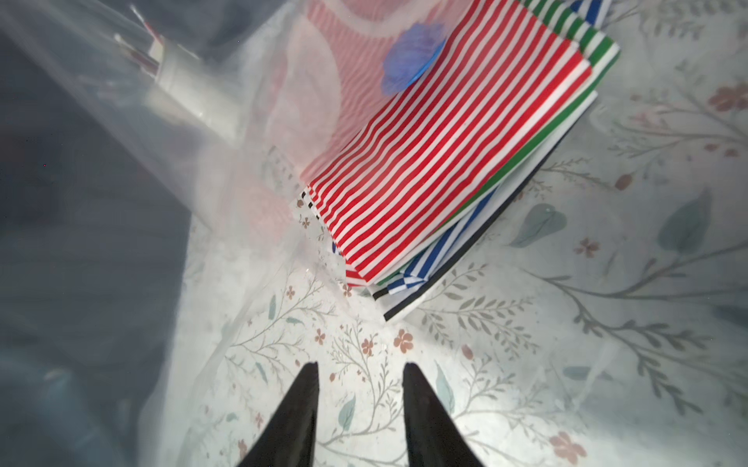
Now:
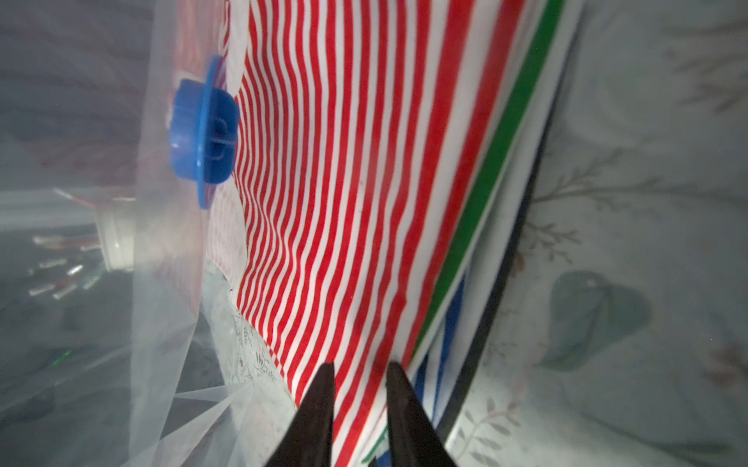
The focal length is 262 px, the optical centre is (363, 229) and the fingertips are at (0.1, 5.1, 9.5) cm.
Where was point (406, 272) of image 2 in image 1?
[479, 168]
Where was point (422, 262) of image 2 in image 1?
[490, 166]
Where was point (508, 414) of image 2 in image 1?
[479, 270]
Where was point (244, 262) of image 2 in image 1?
[323, 147]
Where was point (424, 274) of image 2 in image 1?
[487, 173]
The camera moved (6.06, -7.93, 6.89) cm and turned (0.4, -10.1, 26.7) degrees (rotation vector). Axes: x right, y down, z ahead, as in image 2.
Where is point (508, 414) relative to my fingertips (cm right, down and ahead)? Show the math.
Same point in image 1: (479, 270)
Lens distortion: small
Without the rotation = (479, 270) rotated by (-0.4, 10.1, -26.7) degrees = (546, 202)
Disparity in y = 202 - 414 = -212 px
Pixels from centre = 202 - 229 = -27 px
Depth = (focal length * move down - pixels from centre * move ahead) / disparity = (262 * (-7.93) - (-27) * 6.89) / (-212) = (-2077.66 - (-186.03)) / (-212) = -1891.63 / (-212) = 8.9 cm
Right of the camera ~ 5.0 cm
Down from the camera ~ 5.9 cm
From the fingertips = (right, down, depth) - fingertips = (5.0, 5.9, 8.9) - (0.1, 5.1, 9.5) = (4.9, 0.8, -0.6) cm
Between the fingers? maybe
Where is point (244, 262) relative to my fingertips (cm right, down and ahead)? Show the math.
Same point in image 1: (323, 147)
Lens distortion: small, but non-square pixels can throw off triangulation
Depth by eye ~ 19.0 cm
Right of the camera ~ -8.6 cm
Down from the camera ~ 2.2 cm
From the fingertips = (right, down, depth) - fingertips = (-8.6, 2.2, 19.0) - (0.1, 5.1, 9.5) = (-8.7, -2.9, 9.5) cm
Between the fingers? no
